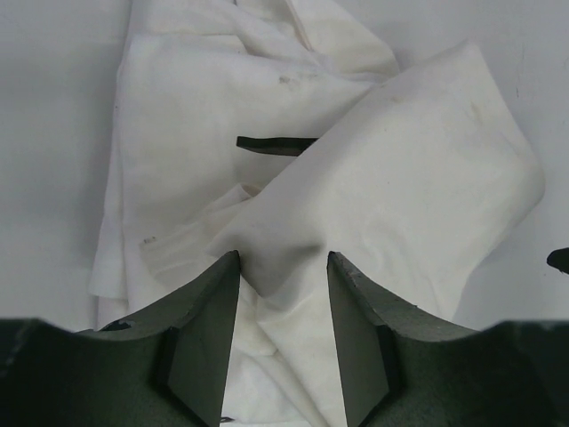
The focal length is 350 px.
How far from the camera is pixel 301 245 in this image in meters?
0.165

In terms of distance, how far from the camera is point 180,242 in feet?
0.578

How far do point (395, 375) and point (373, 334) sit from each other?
0.55 inches

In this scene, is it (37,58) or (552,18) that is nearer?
(37,58)

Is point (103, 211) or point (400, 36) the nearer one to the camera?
point (103, 211)

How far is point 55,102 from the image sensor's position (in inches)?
7.69

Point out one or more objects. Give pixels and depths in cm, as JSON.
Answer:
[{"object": "cream shirt", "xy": [418, 178], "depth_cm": 21.1}, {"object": "printed shirt", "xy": [179, 151], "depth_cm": 18.5}]

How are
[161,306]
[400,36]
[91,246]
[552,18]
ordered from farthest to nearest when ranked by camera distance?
[552,18]
[400,36]
[91,246]
[161,306]

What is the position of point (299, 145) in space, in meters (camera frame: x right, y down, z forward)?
(0.008, -0.044, 0.207)

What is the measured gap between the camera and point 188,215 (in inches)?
7.76

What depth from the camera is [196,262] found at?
0.177 m

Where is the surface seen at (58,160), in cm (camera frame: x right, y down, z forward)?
(-13.1, -3.4, 19.9)

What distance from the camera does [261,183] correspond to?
0.207m

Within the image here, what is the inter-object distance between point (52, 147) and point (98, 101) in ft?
0.121

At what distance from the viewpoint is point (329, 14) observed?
0.780ft

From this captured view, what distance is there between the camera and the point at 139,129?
174 mm

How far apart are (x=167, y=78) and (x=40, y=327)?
0.529ft

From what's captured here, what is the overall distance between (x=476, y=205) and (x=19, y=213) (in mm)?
288
